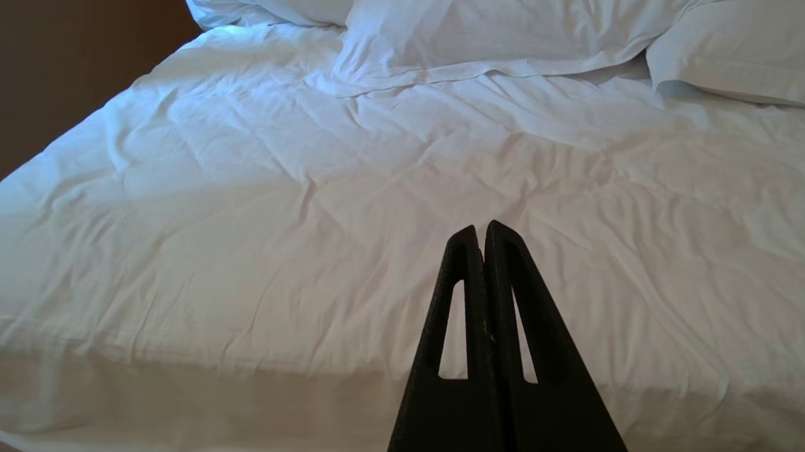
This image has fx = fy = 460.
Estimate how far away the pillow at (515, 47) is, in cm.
95.1
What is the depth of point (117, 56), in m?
1.88
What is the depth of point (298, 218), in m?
0.63
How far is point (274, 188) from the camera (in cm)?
68.5
